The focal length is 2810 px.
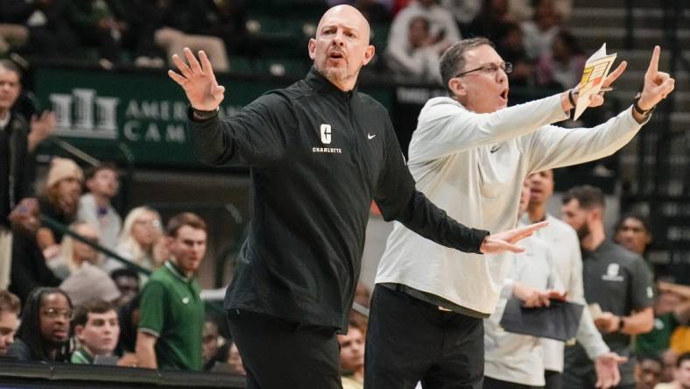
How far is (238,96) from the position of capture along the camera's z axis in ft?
81.1

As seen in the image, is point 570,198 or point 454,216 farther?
point 570,198

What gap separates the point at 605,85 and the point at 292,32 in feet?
58.8

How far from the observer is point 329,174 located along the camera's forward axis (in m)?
9.43

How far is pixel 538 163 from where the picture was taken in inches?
455

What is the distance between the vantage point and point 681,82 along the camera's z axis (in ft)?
98.0

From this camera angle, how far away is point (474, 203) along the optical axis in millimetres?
11148

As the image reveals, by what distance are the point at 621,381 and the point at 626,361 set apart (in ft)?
4.60

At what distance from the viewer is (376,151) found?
996 centimetres

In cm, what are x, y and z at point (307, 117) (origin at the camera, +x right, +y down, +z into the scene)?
(-13, -26, 950)

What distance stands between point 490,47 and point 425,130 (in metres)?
0.64

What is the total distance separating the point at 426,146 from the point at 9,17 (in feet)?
47.8

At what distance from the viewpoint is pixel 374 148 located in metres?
9.93

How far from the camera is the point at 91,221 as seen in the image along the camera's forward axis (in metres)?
21.9

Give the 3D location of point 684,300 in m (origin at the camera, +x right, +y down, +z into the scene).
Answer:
(2.69, 0.84, 22.22)

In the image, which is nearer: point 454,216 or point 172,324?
point 454,216

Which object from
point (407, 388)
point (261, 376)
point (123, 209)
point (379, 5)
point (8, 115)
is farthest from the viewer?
point (379, 5)

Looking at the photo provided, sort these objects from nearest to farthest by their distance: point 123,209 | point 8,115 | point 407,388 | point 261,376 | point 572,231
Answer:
point 261,376
point 407,388
point 572,231
point 8,115
point 123,209

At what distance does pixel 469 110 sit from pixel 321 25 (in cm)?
178

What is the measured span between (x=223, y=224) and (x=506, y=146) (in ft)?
50.2

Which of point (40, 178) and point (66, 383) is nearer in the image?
point (66, 383)

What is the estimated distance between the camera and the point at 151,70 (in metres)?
24.6

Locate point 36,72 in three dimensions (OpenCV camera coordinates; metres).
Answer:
(-2.65, -1.05, 24.06)
